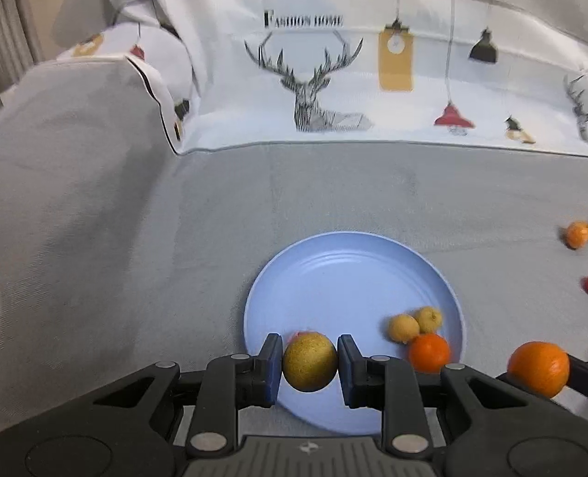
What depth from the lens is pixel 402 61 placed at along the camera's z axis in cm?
52.5

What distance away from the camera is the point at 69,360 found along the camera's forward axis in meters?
0.209

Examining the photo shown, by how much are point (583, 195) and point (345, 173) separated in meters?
0.434

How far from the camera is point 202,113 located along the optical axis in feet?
1.759

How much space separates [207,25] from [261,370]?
55.2cm

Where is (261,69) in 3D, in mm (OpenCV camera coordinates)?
(-57, -283, 526)

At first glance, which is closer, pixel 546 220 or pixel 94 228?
pixel 94 228

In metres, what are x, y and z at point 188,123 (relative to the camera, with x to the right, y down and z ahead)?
(-0.171, -0.187, 0.516)

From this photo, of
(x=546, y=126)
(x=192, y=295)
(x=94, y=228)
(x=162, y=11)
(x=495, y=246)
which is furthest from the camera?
(x=546, y=126)

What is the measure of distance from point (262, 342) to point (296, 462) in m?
0.241

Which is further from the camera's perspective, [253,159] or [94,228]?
[253,159]

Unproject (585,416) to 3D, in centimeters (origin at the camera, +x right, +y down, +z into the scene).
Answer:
(29.5, 17.7, 21.8)

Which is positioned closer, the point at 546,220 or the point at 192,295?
the point at 192,295

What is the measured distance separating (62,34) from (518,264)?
2.809ft

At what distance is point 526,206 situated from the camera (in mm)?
421

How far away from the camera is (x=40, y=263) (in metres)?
0.204

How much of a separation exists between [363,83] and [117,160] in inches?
16.58

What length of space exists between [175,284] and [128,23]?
1.503 feet

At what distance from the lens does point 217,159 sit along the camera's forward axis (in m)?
0.477

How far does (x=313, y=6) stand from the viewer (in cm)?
47.3

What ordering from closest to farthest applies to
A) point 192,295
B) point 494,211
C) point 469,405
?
1. point 469,405
2. point 192,295
3. point 494,211

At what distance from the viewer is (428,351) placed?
0.882 ft

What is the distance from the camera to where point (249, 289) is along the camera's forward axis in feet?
1.109
